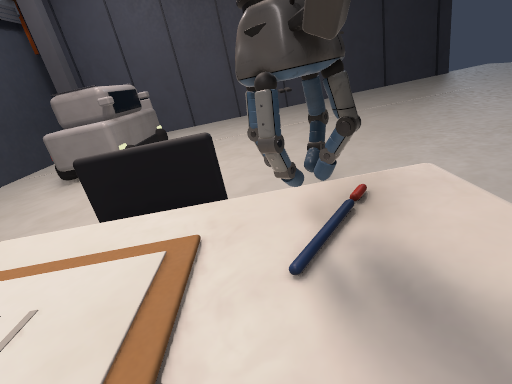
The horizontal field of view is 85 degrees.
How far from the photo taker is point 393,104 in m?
4.721

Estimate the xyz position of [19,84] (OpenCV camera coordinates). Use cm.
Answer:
(-492.4, -223.8, 586.6)

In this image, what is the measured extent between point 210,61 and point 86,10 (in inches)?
118.89

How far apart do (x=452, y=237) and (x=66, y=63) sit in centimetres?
804.3

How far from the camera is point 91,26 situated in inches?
262.87

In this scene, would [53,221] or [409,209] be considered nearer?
[409,209]

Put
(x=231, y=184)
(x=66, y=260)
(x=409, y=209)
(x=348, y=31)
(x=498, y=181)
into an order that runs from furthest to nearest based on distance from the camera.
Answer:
1. (x=348, y=31)
2. (x=231, y=184)
3. (x=498, y=181)
4. (x=66, y=260)
5. (x=409, y=209)

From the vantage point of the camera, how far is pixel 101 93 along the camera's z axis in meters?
4.058

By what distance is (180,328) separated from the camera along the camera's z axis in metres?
0.205

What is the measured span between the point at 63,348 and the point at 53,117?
26.737 feet

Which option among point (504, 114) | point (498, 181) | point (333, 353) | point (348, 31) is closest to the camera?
point (333, 353)

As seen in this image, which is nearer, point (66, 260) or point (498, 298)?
point (498, 298)

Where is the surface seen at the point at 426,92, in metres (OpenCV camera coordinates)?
(3.104, -1.811, 5.129)

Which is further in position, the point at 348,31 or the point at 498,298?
the point at 348,31

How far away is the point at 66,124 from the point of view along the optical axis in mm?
4194

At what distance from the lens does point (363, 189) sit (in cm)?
33.2

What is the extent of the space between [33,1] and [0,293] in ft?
25.990

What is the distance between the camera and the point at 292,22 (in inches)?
6.70

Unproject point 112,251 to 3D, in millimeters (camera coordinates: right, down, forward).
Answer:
(-162, 67, 318)

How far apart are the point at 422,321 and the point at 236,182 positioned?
8.449ft

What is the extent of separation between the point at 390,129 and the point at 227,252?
3.555 metres

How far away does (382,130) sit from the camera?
3373 millimetres

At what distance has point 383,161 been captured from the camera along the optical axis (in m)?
2.447
